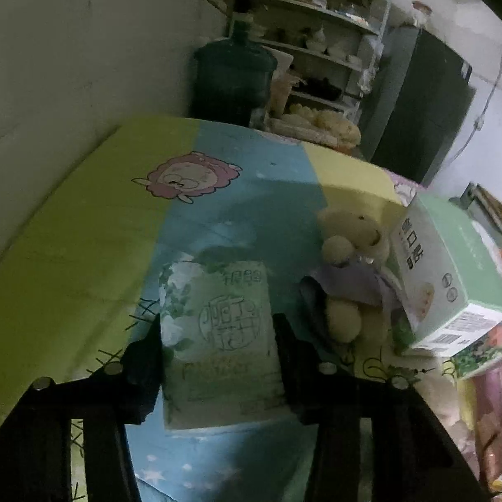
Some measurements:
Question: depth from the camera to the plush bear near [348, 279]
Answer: 0.121 metres

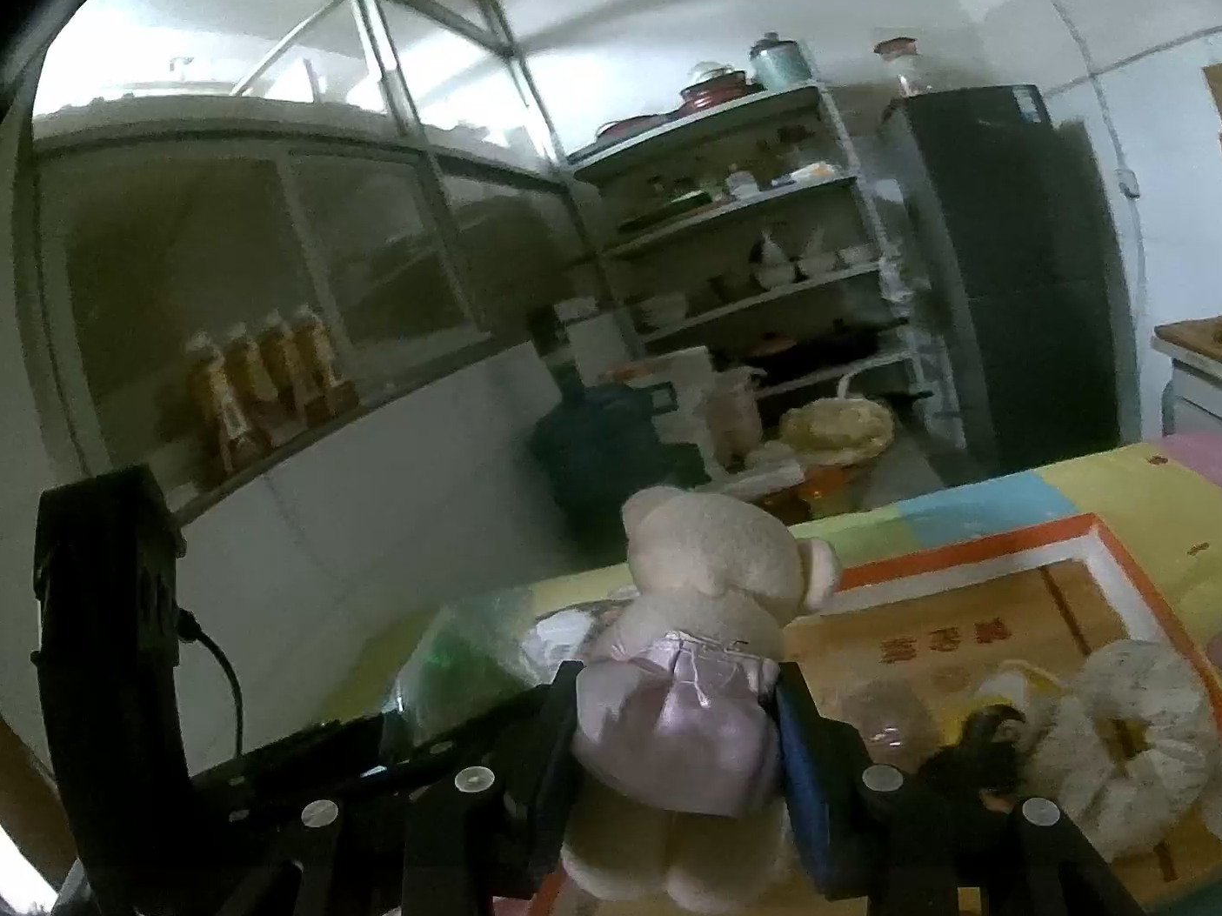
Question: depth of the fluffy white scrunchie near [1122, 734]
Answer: 0.167 metres

